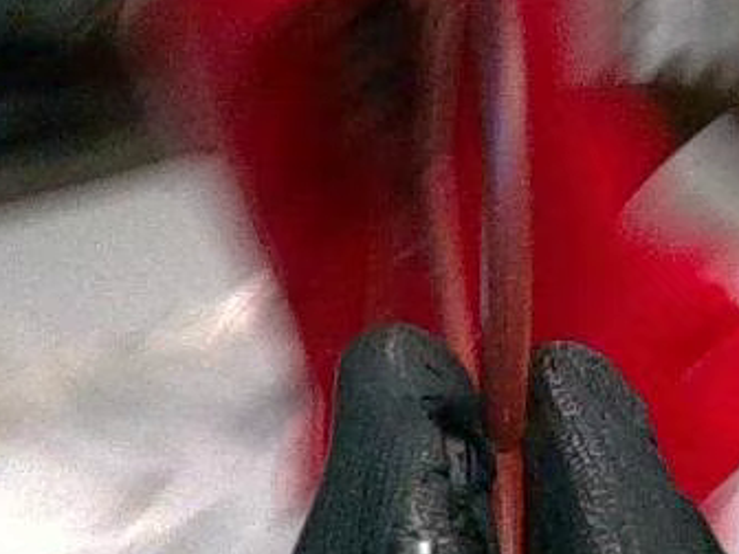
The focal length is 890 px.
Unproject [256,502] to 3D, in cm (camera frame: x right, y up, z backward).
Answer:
(-4.6, -9.1, -36.0)

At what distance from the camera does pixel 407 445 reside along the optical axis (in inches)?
2.76

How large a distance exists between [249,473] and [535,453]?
302mm

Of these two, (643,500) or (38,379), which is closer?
(643,500)

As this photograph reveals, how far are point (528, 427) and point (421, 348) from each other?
12 millimetres

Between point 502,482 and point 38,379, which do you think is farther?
point 38,379

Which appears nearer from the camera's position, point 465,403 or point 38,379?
point 465,403

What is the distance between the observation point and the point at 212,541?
0.356 meters

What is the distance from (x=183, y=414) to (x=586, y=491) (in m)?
0.325

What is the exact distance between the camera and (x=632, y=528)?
0.063 m

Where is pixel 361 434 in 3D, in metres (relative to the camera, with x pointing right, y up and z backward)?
(-0.001, -0.013, -0.073)

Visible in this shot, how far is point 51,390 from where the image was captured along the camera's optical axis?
1.272 ft

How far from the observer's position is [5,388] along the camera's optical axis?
1.273 feet

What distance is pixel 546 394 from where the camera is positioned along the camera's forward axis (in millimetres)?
80

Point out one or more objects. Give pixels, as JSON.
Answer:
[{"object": "hanger", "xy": [498, 100]}]

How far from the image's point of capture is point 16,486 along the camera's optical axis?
36.0 centimetres

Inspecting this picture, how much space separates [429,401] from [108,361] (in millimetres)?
348

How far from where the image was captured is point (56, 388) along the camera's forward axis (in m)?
0.388
